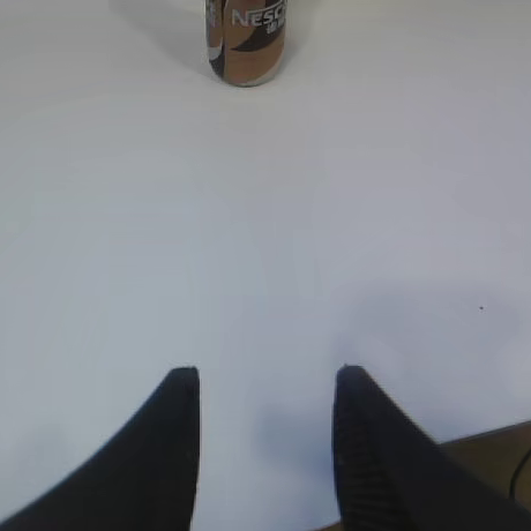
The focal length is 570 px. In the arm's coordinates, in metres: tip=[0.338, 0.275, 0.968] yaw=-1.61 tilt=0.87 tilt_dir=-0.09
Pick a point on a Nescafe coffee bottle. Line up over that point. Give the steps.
Nescafe coffee bottle: at (245, 28)
Spot straight below the gripper: (235, 505)
Gap right in the picture ≈ -0.003 m
Gap up in the picture ≈ 0.305 m
Picture right, in the arm's axes = (cos(yaw), sin(yaw)) = (cos(-1.61), sin(-1.61)) = (-0.039, -0.999)
Picture up, in the arm's axes = (-sin(yaw), cos(yaw)) = (0.999, -0.039)
Move = gap right × picture right + gap up × picture up = -0.003 × (-0.039, -0.999) + 0.305 × (0.999, -0.039) = (0.305, -0.009) m
Target = tip + move = (0.338, 0.275) + (0.305, -0.009) = (0.643, 0.266) m
Length of the move = √(0.305² + (-0.009)²) = 0.305 m
Lined up before moving (within 0.02 m)? 0.305 ≥ 0.02, so no
